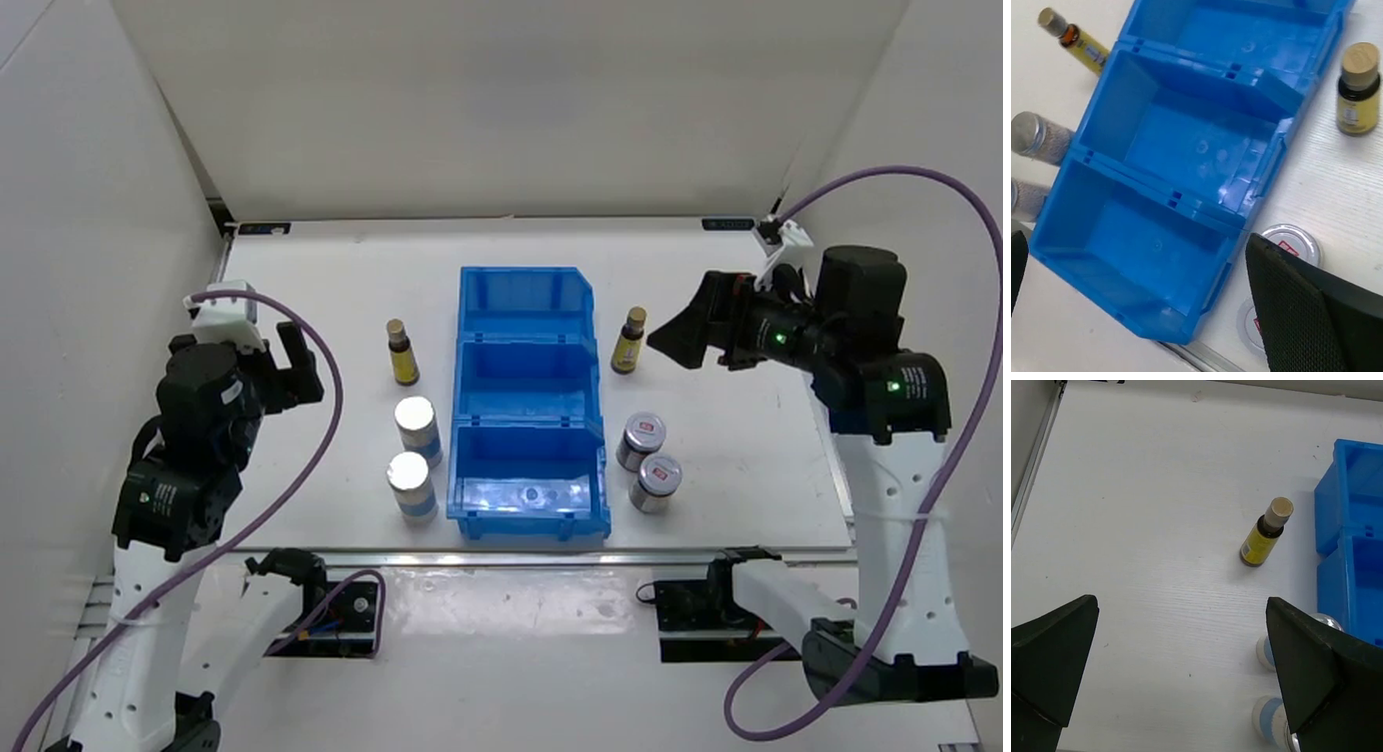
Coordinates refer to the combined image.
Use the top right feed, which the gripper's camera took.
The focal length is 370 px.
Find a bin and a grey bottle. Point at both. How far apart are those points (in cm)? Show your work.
Bin: pixel (1133, 231), depth ~ 54.6 cm
Grey bottle: pixel (1291, 241), depth ~ 35.5 cm
Difference across the image ~ 16.2 cm
Depth difference = 54.6 - 35.5 = 19.1 cm
Total distance = sqrt(difference across the image**2 + depth difference**2) = sqrt(16.2**2 + 19.1**2) = 25.0 cm
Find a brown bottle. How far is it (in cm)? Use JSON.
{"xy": [1357, 90], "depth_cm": 32.5}
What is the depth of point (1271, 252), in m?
0.119
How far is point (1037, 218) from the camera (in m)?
0.539
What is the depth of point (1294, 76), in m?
0.464
